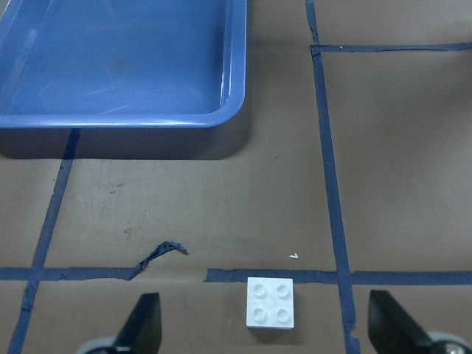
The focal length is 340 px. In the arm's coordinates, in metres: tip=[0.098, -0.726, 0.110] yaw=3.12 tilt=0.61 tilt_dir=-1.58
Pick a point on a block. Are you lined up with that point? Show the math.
Block: pixel (269, 310)
Spot straight below the gripper: (258, 322)
Gap right in the picture ≈ 0.007 m
Gap up in the picture ≈ 0.007 m
Picture right, in the arm's axes = (cos(yaw), sin(yaw)) = (cos(3.12), sin(3.12)) = (-1.000, 0.022)
Picture up, in the arm's axes = (-sin(yaw), cos(yaw)) = (-0.022, -1.000)
Move = gap right × picture right + gap up × picture up = 0.007 × (-1.000, 0.022) + 0.007 × (-0.022, -1.000) = (-0.007, -0.007) m
Goal = tip + move = (0.098, -0.726) + (-0.007, -0.007) = (0.091, -0.733) m
Distance to move = √((-0.007)² + (-0.007)²) = 0.010 m
Lined up (within 0.02 m)? 0.010 < 0.02, so yes
